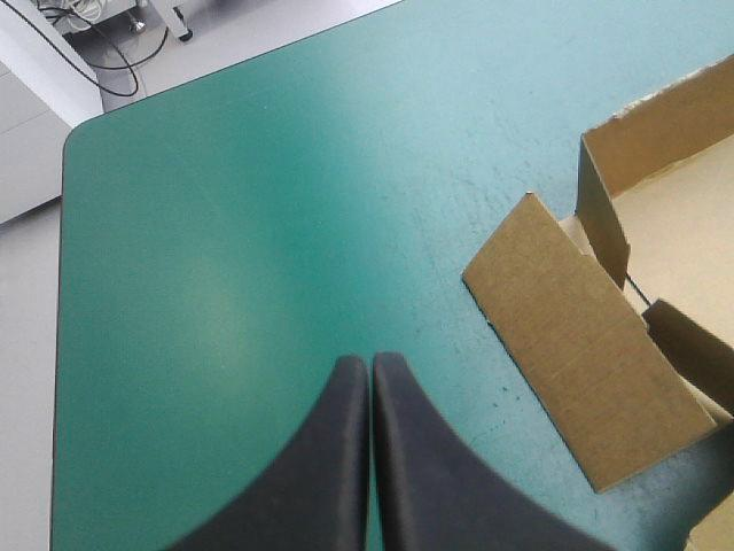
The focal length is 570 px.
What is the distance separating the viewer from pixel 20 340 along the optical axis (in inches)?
49.37

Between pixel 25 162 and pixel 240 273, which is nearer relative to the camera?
pixel 240 273

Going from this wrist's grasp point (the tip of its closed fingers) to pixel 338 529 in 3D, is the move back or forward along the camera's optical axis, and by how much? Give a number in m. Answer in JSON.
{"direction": "back", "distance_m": 0.059}

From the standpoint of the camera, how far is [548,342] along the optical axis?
0.385 metres

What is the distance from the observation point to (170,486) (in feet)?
1.422

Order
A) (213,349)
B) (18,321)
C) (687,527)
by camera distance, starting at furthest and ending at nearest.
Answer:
(18,321) → (213,349) → (687,527)

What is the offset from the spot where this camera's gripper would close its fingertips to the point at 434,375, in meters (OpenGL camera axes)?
(0.052, -0.065, -0.305)

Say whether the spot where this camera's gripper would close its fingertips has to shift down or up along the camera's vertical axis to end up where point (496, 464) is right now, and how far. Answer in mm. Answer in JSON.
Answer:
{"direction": "down", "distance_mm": 117}

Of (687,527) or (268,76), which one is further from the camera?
(268,76)

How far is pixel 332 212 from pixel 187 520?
0.879ft

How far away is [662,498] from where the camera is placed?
36.1 cm

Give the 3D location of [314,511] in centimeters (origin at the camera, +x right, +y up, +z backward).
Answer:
(-0.5, -3.0, -6.6)

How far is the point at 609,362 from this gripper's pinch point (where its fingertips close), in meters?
0.274

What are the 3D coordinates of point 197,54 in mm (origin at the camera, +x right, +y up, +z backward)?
(-437, 512, -1518)

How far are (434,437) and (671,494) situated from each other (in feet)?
1.173

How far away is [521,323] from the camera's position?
40.3cm

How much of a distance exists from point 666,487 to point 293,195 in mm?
365

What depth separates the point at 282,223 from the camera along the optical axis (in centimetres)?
51.7

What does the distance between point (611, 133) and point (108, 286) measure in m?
0.445

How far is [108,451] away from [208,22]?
54.15 inches

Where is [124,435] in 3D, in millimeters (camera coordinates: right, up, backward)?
(-191, -152, -460)

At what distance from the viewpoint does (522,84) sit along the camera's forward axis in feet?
1.730

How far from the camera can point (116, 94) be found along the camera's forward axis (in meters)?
1.521

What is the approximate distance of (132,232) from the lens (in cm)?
55.1

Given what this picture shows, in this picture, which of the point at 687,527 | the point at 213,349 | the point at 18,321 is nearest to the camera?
the point at 687,527

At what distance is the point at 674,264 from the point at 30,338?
1.277m

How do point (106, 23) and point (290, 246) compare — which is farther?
point (106, 23)
